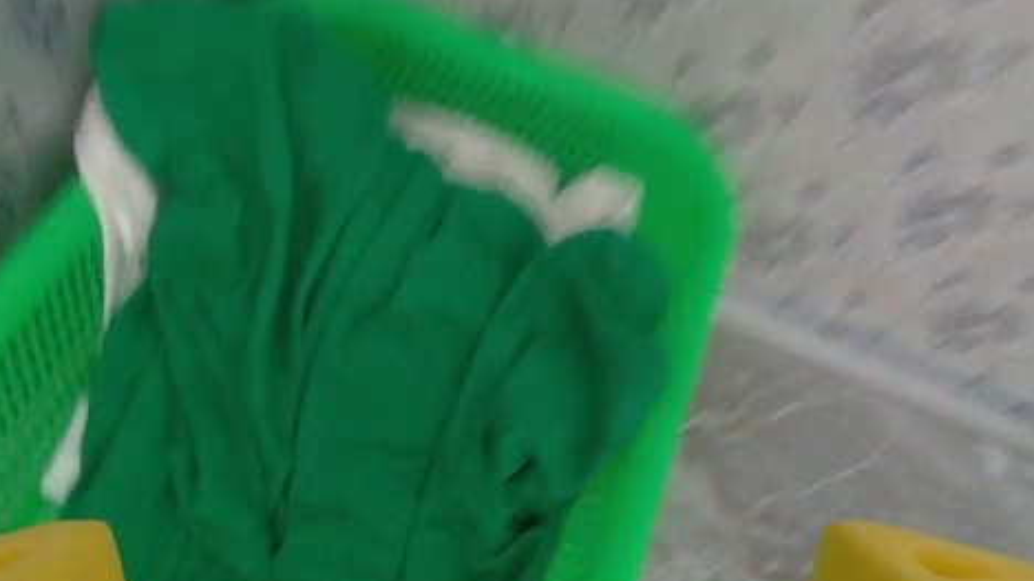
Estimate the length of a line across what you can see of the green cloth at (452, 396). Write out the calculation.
Physical span ≈ 23.5 cm
Edges: (96, 376), (648, 408)
Span in the image = sqrt((648 - 96)^2 + (408 - 376)^2) = 553 px
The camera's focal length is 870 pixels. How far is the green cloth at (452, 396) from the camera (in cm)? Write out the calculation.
Depth = focal length * physical span / span in the image = 870 * 23.5 / 553 = 37.0 cm
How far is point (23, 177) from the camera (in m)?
0.371
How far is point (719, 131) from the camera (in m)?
0.433
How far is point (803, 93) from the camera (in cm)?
39.7
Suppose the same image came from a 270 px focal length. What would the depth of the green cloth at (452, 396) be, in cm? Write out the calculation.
Depth = focal length * physical span / span in the image = 270 * 23.5 / 553 = 11.5 cm
